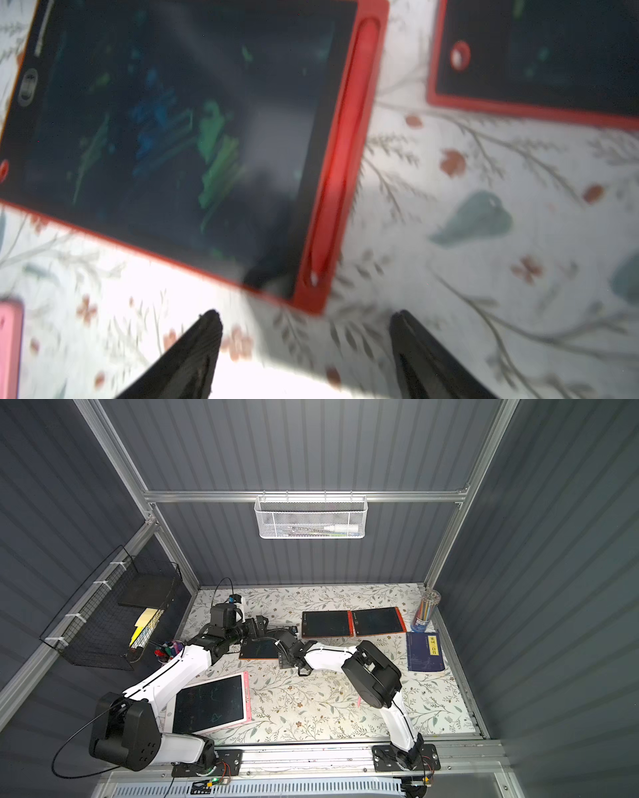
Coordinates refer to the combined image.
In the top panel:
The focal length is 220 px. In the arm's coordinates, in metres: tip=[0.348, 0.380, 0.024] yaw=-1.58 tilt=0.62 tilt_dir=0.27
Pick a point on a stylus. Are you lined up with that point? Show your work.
Stylus: at (345, 138)
Going straight down, the gripper lands at: (313, 318)
Offset right in the image ≈ 0.015 m
Offset up in the image ≈ 0.075 m
Image right, in the arm's axes = (cos(yaw), sin(yaw)) = (cos(-1.58), sin(-1.58)) = (-0.009, -1.000)
Image up, in the arm's axes = (-sin(yaw), cos(yaw)) = (1.000, -0.009)
Move = offset right × image right + offset up × image up = 0.015 × (-0.009, -1.000) + 0.075 × (1.000, -0.009) = (0.075, -0.016) m
Target = tip + move = (0.348, 0.380) + (0.075, -0.016) = (0.423, 0.364) m
Length of the move = √(0.075² + (-0.016)²) = 0.077 m
Lined up (within 0.02 m)? 0.077 ≥ 0.02, so no
